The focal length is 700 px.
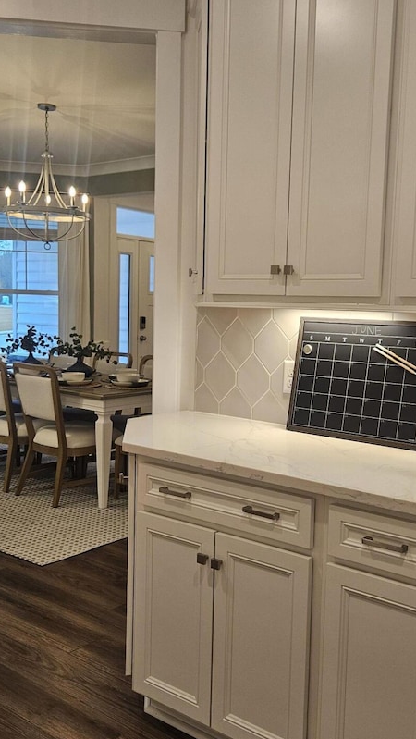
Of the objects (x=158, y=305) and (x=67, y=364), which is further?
(x=67, y=364)

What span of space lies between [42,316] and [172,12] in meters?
5.69

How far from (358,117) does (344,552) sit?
122 centimetres

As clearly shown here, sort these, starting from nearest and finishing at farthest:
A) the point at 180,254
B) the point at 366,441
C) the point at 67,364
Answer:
the point at 366,441, the point at 180,254, the point at 67,364

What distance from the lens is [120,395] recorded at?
16.1 ft

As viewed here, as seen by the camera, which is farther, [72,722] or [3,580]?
[3,580]

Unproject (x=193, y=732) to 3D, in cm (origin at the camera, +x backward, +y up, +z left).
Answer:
(-224, -117, 5)

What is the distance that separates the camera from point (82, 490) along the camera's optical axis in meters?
5.29

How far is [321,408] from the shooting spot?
241 centimetres

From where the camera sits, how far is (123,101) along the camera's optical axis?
548 centimetres

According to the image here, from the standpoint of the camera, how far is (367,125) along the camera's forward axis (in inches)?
79.1

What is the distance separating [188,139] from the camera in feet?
9.03

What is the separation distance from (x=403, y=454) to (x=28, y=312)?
6546mm

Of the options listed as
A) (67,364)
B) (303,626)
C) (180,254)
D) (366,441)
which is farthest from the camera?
(67,364)

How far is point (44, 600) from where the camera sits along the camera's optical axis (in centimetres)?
334

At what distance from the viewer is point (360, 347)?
234 cm

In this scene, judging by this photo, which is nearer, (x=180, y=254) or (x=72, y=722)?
(x=72, y=722)

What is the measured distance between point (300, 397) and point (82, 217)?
4083 mm

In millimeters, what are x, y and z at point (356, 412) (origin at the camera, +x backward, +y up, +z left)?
(-2318, -145, -495)

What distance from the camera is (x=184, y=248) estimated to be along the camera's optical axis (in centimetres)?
279

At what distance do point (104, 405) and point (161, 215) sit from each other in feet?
7.37

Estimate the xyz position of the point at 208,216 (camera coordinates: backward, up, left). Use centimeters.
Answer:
(-240, 52, 0)

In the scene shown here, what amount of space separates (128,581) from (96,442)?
8.86 ft
